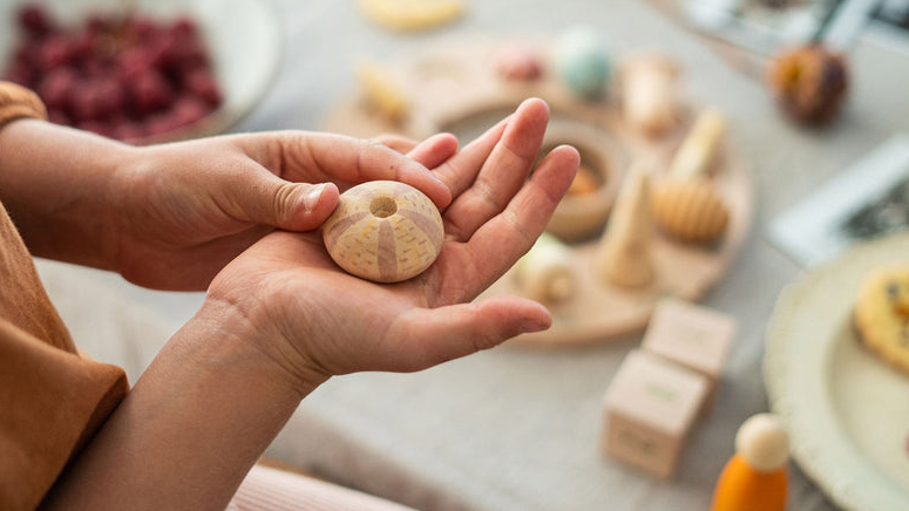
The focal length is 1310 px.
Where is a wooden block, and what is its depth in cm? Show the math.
Location: (651, 411)
Opposite edges: (637, 467), (664, 359)
Size in the image = √((664 - 637)² + (467 - 359)²) = 111 px
Physical size ≈ 4.9 cm
Distance = focal length · physical size / size in the image = 1310 · 4.9 / 111 = 57.8 cm
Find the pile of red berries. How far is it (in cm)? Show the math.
Location: (116, 73)
Opposite edges: (13, 54), (219, 92)
Size in the image = √((219 - 13)² + (92 - 54)²) = 209 px
Physical size ≈ 11.6 cm
Distance = focal length · physical size / size in the image = 1310 · 11.6 / 209 = 72.7 cm
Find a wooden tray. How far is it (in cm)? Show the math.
Location: (490, 97)
Opposite edges: (399, 62), (709, 287)
Size in the image = √((709 - 399)² + (287 - 62)²) = 383 px
Physical size ≈ 20.9 cm
Distance = focal length · physical size / size in the image = 1310 · 20.9 / 383 = 71.5 cm
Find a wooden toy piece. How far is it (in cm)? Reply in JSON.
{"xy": [753, 484], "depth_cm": 54.3}
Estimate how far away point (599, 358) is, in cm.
62.0
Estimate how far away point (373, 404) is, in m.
0.612
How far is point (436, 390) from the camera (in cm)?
61.4
